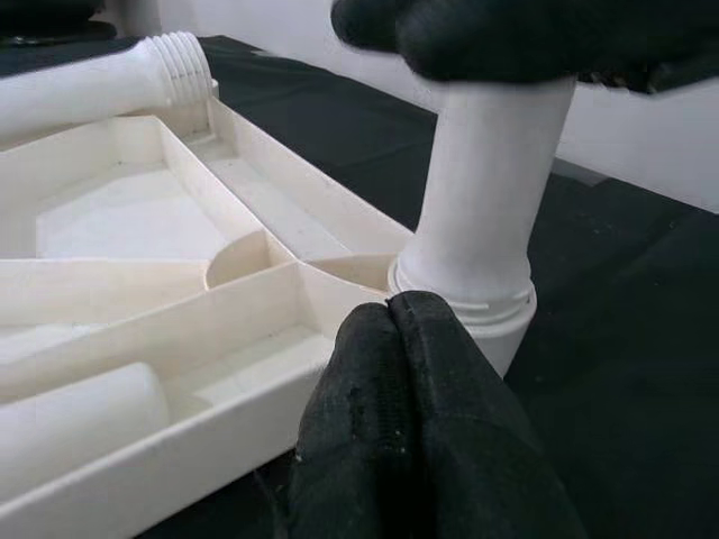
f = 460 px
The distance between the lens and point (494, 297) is 15 cm.
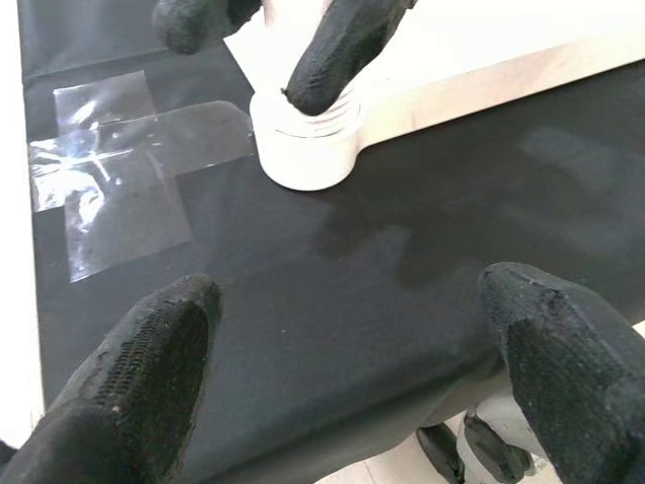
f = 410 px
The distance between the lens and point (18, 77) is 24 cm.
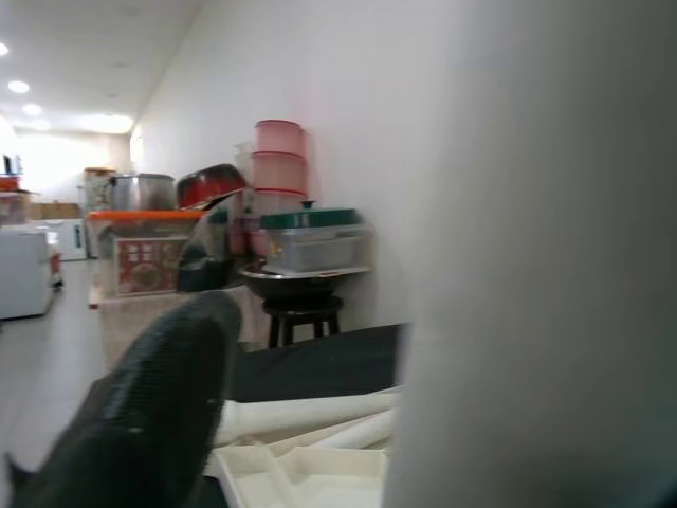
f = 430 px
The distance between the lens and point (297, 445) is 51 cm.
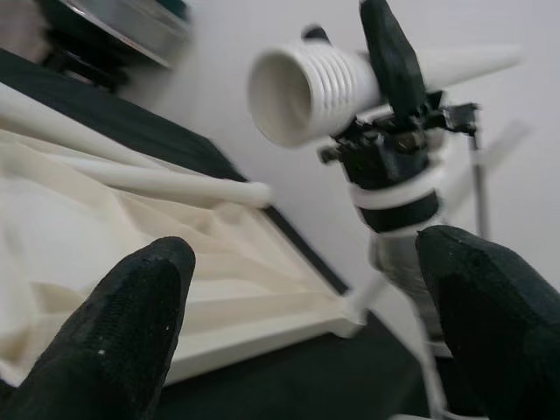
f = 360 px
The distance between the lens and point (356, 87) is 19 cm.
